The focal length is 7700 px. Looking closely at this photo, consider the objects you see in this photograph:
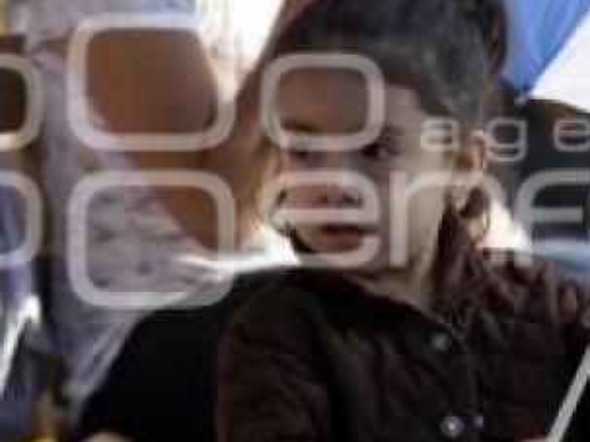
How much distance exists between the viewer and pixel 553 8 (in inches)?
326

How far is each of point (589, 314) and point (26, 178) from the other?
58.9 inches

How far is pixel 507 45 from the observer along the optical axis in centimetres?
797

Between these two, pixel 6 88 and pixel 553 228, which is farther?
pixel 553 228

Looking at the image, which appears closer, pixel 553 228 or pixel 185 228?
pixel 185 228

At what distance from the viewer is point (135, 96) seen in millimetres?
8840

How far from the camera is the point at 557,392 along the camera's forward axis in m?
7.77

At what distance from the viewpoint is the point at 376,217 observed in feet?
24.8

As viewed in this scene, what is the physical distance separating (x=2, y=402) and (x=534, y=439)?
1.59 meters

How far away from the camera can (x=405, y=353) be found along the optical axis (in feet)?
25.2

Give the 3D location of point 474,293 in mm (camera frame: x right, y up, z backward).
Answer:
(181, -73, -7794)

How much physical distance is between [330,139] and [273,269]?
54.0 inches

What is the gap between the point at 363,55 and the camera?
25.0 ft

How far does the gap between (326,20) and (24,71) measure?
1555 mm

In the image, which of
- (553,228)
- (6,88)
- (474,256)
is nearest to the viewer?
(474,256)

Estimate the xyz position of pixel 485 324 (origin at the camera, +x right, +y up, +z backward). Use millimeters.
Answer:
(193, -104, -7773)

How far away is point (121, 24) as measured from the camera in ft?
29.1

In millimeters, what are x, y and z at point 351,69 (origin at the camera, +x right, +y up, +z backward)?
(56, 150, -7595)

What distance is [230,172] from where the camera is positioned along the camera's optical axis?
8888mm

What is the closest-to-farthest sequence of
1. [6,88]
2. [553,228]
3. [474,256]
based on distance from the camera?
1. [474,256]
2. [6,88]
3. [553,228]

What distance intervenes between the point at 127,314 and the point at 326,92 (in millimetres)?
1442

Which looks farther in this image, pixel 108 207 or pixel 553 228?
pixel 553 228

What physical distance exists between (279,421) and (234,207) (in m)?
1.28
